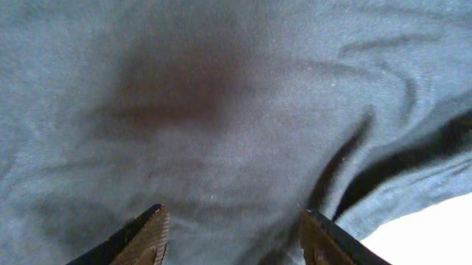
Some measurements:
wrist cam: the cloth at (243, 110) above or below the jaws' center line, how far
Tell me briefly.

Just 28 millimetres up.

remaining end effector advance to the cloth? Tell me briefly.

46 millimetres ahead.

